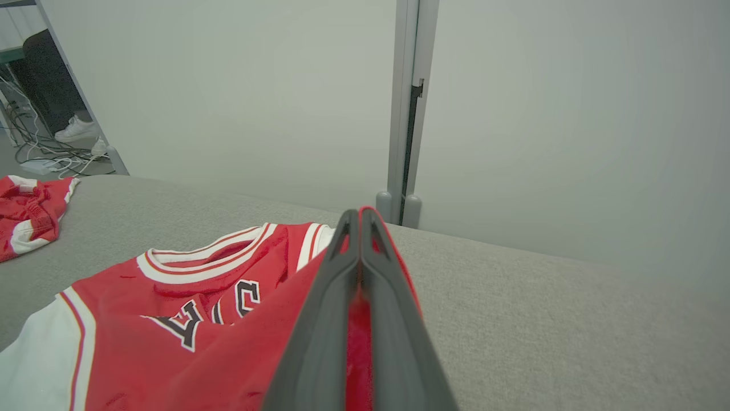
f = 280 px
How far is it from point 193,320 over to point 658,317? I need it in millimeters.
Roughly 441 millimetres.
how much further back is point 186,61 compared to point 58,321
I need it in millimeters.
Roughly 408 millimetres.
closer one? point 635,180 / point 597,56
Point 597,56.
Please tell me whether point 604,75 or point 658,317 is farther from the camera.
Point 604,75.
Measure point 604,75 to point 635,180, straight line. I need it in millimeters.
Roughly 204 millimetres.
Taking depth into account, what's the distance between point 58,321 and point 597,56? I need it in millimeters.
Roughly 755 millimetres.
